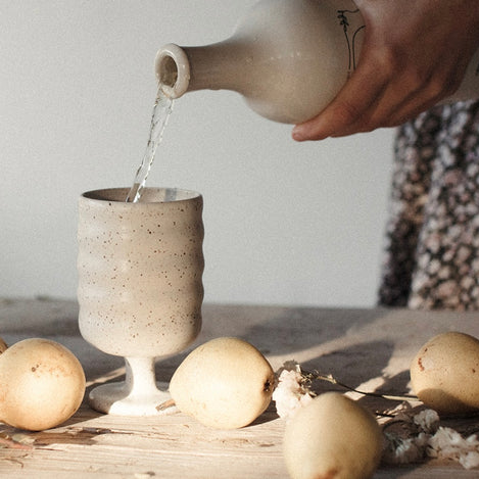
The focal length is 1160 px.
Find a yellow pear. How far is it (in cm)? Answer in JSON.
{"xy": [461, 374], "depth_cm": 76.4}
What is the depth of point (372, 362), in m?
0.906
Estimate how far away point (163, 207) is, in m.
0.774
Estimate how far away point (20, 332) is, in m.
0.973
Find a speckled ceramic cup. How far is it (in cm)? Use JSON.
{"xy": [139, 286], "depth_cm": 77.5}
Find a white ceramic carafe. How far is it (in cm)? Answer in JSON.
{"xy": [299, 58], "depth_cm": 82.1}
